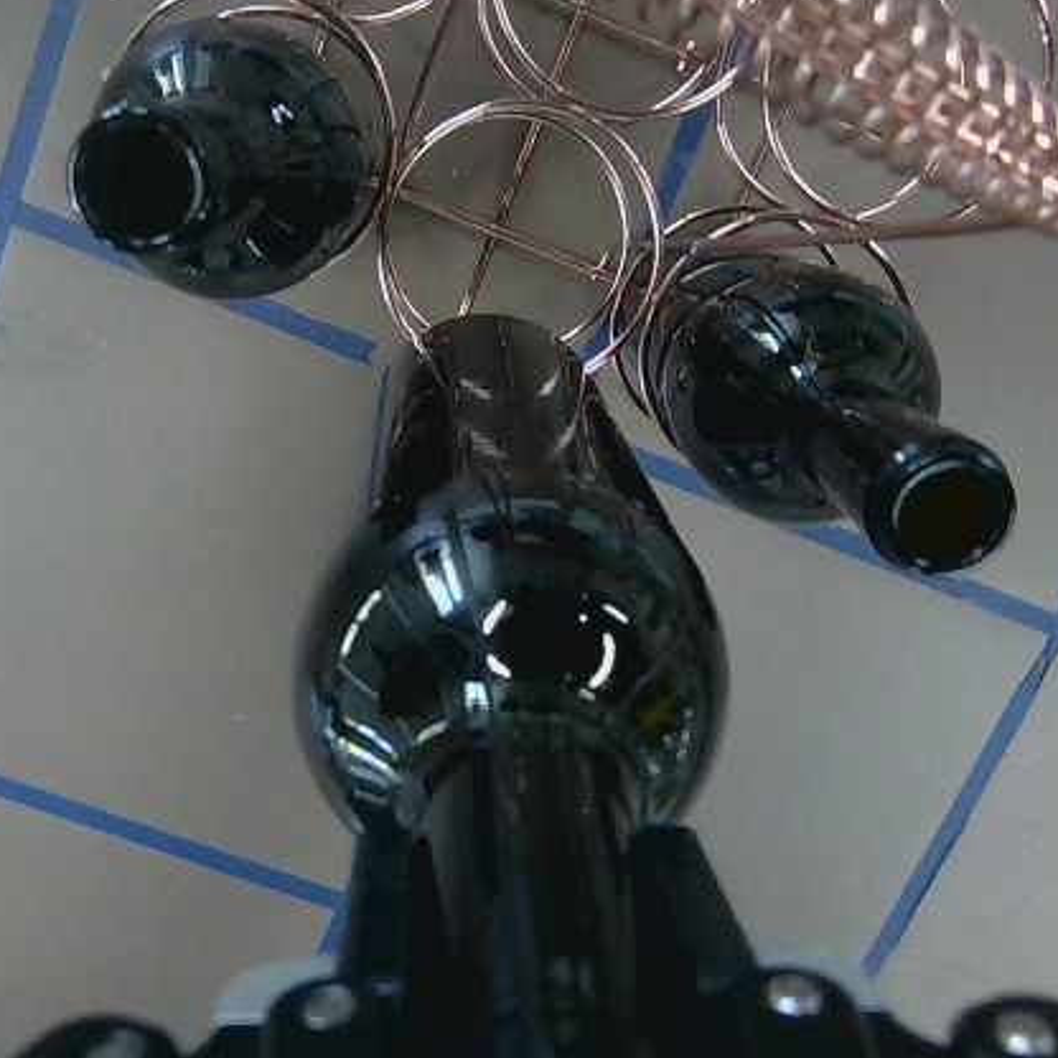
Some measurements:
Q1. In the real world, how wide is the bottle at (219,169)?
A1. about 7.0 centimeters

